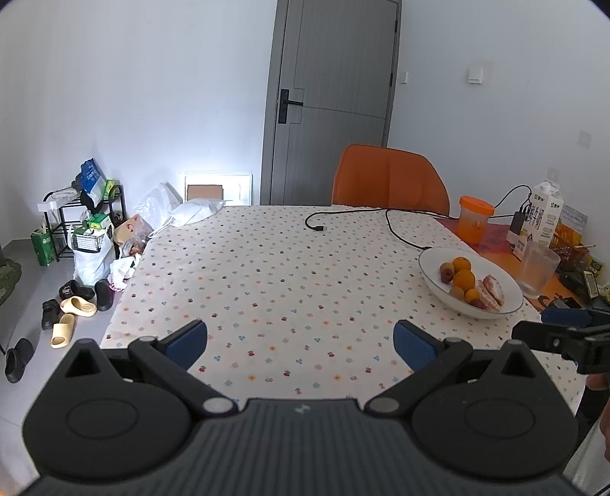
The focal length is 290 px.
**Question:** Range to the milk carton at pixel [541, 214]? Tell me briefly.
**Answer:** 51.4 cm from the camera.

**Question:** Give me the range from the camera to the point at [460, 303]. Answer in a sentence.
**Answer:** I'd estimate 34.9 cm.

**Question:** Estimate the distance from the camera to the point at [230, 152]. Answer in a sentence.
**Answer:** The point at [230, 152] sits about 175.1 cm away.

**Question:** Estimate the distance from the camera to the point at [140, 82]. Answer in a sentence.
**Answer:** The depth is 136.0 cm.

**Question:** Given 40 cm, is the point at [228, 223] nearer the camera than that? Return a boolean.
**Answer:** false

**Question:** Distance between the milk carton at pixel [541, 214] and the point at [275, 180] please
Tell me briefly.
**Answer:** Straight line: 163.4 cm.

**Question:** How much more remote from the camera is the point at [275, 180] than the point at [271, 306]? Answer in a sentence.
**Answer:** It's 151.7 cm farther away.

**Question:** Has the point at [390, 122] got more than 400 cm of space between it and the camera? Return a boolean.
**Answer:** false

